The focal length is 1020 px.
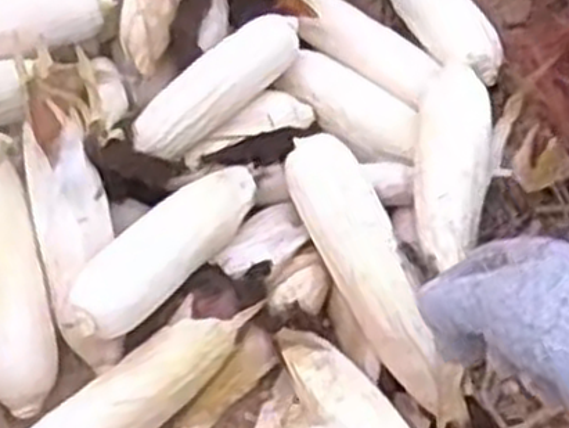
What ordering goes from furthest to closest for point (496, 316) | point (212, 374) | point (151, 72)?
point (151, 72) → point (212, 374) → point (496, 316)

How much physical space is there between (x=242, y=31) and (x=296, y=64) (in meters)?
0.068

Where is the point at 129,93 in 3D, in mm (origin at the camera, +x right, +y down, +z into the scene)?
(-137, -106, 891)

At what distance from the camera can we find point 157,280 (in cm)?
74.4

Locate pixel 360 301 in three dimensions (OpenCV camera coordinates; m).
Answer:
(0.059, 0.067, 0.790)

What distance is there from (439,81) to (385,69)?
6.1cm

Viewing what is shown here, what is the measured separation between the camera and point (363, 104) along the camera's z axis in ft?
2.958

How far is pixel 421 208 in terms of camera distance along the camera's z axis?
803 mm

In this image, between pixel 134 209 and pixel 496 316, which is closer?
pixel 496 316

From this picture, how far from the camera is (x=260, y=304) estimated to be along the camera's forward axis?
2.607 ft

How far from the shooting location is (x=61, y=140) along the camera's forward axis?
2.548 ft

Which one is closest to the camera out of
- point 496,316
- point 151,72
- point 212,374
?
point 496,316

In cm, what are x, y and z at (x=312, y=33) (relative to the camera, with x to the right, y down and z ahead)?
(2.6, -16.7, 93.5)

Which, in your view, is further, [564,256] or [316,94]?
[316,94]

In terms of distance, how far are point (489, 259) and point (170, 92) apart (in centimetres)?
38.0

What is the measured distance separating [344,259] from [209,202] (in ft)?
0.375

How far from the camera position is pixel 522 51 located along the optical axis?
0.894 metres

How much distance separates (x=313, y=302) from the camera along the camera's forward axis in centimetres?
81.2

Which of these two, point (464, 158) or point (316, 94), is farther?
point (316, 94)

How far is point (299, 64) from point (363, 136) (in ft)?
0.317

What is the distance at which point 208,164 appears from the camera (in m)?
0.834

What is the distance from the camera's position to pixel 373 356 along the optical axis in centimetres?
80.1

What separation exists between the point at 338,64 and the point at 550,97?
190mm
